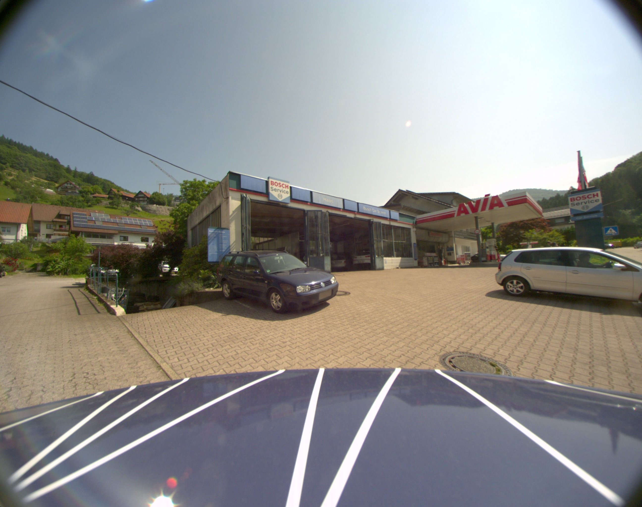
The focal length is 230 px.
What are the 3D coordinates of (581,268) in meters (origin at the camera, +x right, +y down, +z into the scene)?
(7.17, 0.36, 6.24)

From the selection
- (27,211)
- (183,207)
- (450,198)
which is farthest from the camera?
(27,211)

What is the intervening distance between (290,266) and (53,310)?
26.1 ft

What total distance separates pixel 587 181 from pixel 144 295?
1226 inches

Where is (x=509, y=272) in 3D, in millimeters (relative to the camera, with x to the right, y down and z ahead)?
(5678, 489, 6833)

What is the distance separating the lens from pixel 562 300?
604cm

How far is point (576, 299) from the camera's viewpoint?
18.8 feet

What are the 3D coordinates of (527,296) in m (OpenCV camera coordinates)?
(5.92, 1.17, 6.49)

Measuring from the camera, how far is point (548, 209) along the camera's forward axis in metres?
66.4

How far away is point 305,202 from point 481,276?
10044 millimetres

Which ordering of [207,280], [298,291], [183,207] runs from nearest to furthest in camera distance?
[298,291]
[207,280]
[183,207]

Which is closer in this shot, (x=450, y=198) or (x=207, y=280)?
(x=207, y=280)

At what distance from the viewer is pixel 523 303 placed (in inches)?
258

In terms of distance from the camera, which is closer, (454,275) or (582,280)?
(582,280)

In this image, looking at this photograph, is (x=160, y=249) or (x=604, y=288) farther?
(x=160, y=249)

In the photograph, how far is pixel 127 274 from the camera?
15.3 metres

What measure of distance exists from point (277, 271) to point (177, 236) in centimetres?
1466

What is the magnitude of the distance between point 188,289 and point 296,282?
5695mm

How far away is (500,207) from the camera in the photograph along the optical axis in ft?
53.0

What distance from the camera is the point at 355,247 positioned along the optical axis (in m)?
22.5

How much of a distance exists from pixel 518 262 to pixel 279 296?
7170 mm

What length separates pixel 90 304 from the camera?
8.19m

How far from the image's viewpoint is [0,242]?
43225 millimetres
